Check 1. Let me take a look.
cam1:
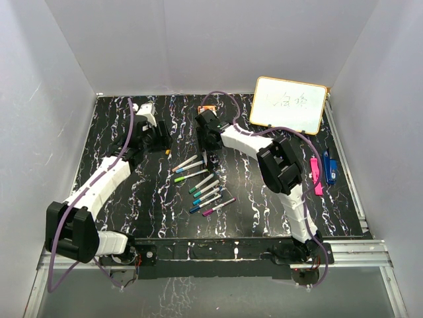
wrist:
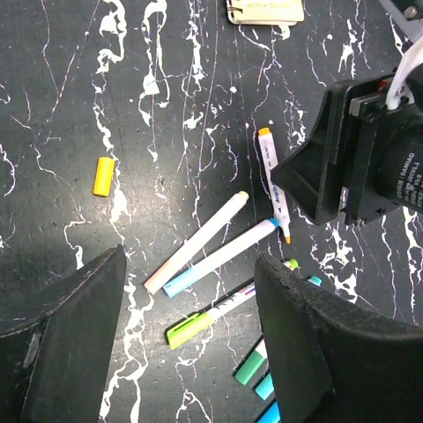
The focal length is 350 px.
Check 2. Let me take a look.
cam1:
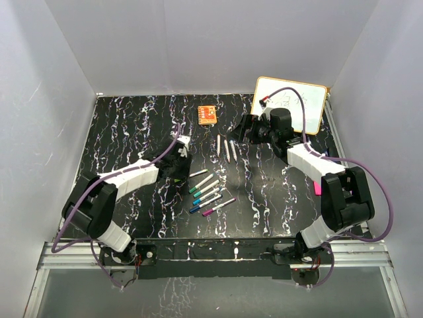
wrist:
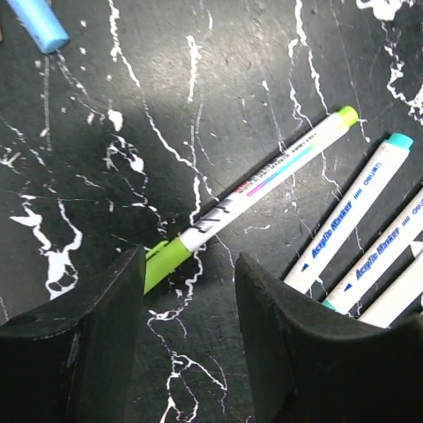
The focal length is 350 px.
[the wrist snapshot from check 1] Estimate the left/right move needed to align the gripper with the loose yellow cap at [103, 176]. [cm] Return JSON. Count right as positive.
{"right_cm": -7.0}
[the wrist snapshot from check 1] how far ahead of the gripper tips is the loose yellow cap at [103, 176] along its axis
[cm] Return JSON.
{"answer_cm": 11.9}
